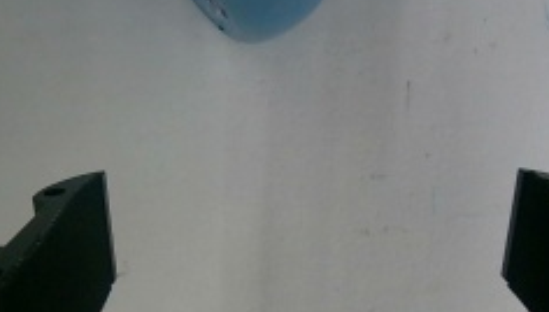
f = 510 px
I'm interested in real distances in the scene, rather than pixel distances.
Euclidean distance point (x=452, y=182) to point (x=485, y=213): 24 mm
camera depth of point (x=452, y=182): 250 mm
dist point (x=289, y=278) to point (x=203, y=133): 83 mm
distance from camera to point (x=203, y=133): 235 mm
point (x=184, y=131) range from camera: 234 mm
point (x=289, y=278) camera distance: 251 mm
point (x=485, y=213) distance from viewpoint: 255 mm
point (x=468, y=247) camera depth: 257 mm
